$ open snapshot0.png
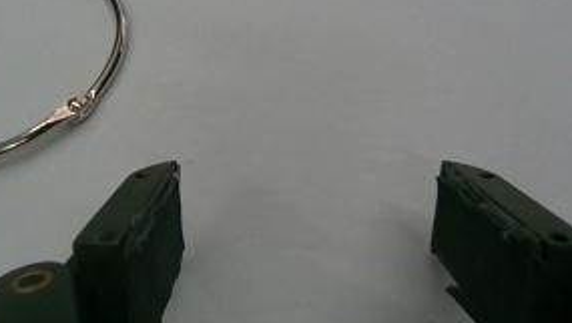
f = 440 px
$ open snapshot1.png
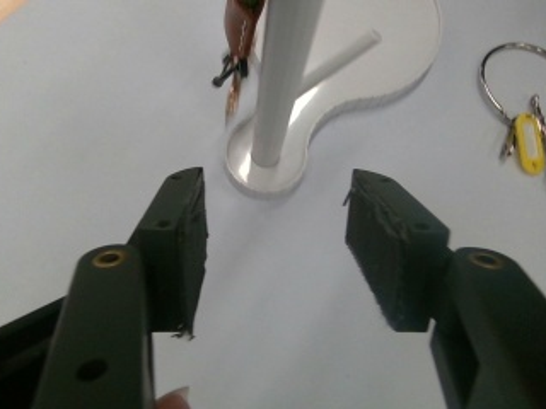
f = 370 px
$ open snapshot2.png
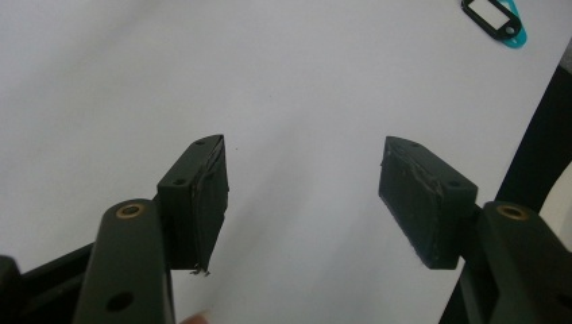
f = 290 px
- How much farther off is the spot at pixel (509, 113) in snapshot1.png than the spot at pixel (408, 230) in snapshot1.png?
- 22.8 centimetres
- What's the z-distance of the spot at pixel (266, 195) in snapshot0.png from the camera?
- 11.9 centimetres
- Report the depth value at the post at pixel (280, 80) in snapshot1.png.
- 16.7 centimetres
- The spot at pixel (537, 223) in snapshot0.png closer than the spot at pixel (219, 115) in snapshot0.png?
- yes
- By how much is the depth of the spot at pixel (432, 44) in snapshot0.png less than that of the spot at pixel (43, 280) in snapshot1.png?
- 8.7 centimetres
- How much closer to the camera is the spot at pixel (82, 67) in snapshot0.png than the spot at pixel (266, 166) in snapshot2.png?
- 2.3 centimetres
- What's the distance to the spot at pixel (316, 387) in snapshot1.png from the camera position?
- 23.3 centimetres
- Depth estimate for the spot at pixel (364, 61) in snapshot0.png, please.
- 14.1 centimetres
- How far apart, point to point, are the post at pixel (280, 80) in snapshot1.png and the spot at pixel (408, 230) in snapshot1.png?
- 11.0 centimetres
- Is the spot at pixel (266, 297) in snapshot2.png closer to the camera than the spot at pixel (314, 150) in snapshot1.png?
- yes
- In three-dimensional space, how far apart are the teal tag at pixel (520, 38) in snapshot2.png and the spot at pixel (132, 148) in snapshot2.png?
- 27.3 centimetres
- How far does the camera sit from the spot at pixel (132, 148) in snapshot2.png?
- 15.2 centimetres
